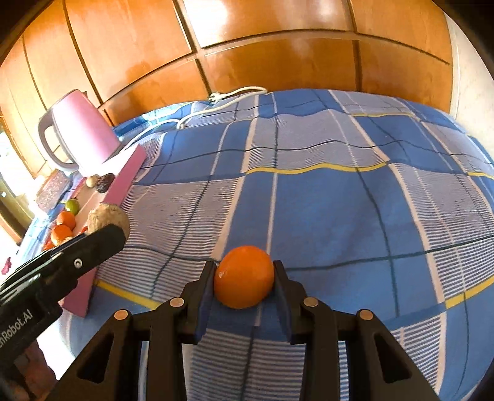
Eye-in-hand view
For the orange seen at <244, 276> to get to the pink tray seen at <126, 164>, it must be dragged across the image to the left.
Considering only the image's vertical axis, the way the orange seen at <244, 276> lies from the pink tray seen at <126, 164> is down.
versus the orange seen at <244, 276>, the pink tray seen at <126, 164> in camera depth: farther
